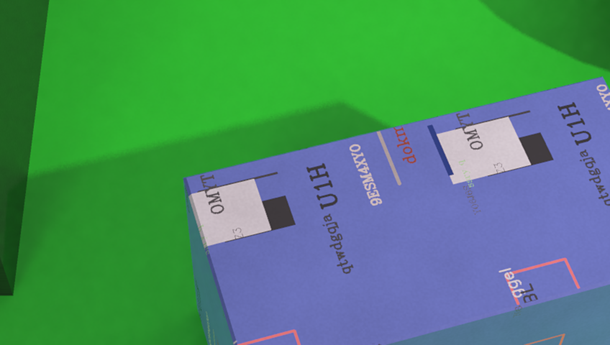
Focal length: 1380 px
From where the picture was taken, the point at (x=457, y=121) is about 38.1 cm away.
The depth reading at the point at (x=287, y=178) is 37.0 cm.
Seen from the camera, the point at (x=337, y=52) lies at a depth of 49.2 cm.
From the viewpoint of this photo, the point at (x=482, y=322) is 35.0 cm away.
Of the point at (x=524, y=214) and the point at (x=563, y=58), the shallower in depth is the point at (x=524, y=214).
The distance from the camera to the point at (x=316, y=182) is 37.0 cm.
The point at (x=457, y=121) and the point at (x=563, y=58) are 12.4 cm apart.
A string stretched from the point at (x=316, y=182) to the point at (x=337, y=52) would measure 13.0 cm.
